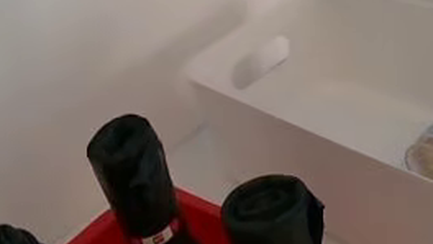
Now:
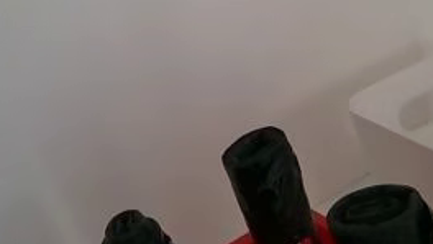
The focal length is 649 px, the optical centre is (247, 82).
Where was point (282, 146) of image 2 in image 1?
[149, 136]
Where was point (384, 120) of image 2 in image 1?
[219, 83]
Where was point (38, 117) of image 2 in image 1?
out of view
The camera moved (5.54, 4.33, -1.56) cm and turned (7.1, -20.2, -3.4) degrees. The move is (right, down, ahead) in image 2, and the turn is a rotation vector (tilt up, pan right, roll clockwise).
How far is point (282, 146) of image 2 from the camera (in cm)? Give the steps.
Same point in image 1: (149, 136)
Lens distortion: small
Corrected for the turn = (149, 136) rotated by (-7.1, 20.2, 3.4) degrees = (375, 221)
Shift in x = 375 - 282 = 93 px
Pixels from centre = 375 - 247 = 128 px
Depth = (focal length · move right - pixels from centre · move ahead) / shift = (649 · 5.54 - 128 · (-1.56)) / 93 = (3595.46 - (-199.68)) / 93 = 3795.14 / 93 = 40.8 cm
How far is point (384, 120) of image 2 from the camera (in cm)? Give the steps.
Same point in image 1: (219, 83)
Lens distortion: small
Corrected for the turn = (219, 83) rotated by (-7.1, 20.2, 3.4) degrees = (453, 172)
Shift in x = 453 - 384 = 69 px
Pixels from centre = 453 - 247 = 206 px
Depth = (focal length · move right - pixels from centre · move ahead) / shift = (649 · 5.54 - 206 · (-1.56)) / 69 = (3595.46 - (-321.36)) / 69 = 3916.82 / 69 = 56.8 cm
